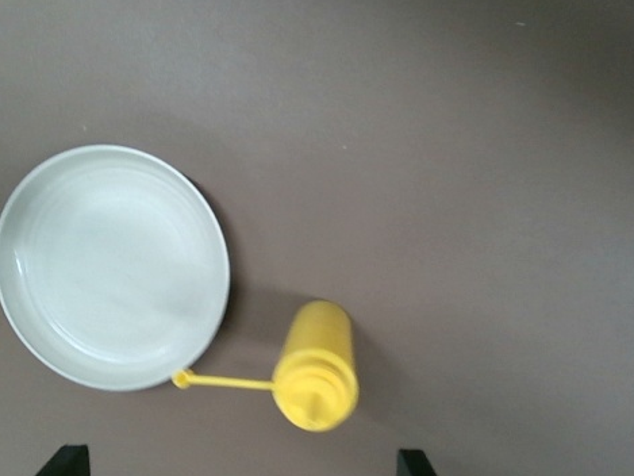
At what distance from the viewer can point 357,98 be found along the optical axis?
0.415 meters

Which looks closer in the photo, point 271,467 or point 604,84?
point 604,84

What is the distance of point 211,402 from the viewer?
44.1cm

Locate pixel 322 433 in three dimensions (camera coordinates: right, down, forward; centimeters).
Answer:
(0.4, 16.7, 43.7)

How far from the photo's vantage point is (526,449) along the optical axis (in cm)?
42.8

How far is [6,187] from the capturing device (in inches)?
17.04

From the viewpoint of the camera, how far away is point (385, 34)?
0.410 m

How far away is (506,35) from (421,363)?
259 mm

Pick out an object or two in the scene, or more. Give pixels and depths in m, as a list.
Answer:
- beige plate [111, 264]: 0.427 m
- yellow squeeze bottle [317, 363]: 0.286 m

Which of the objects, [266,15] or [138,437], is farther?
[138,437]

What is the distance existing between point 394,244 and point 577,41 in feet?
0.654

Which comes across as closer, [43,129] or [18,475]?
[43,129]

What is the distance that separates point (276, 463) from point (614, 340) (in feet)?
0.962

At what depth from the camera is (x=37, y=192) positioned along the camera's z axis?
0.413m

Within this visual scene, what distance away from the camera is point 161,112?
1.385 ft

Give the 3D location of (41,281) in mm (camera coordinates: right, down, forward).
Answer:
(-235, 37, 429)

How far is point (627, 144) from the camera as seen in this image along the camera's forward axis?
0.409 meters

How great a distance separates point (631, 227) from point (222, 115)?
328mm
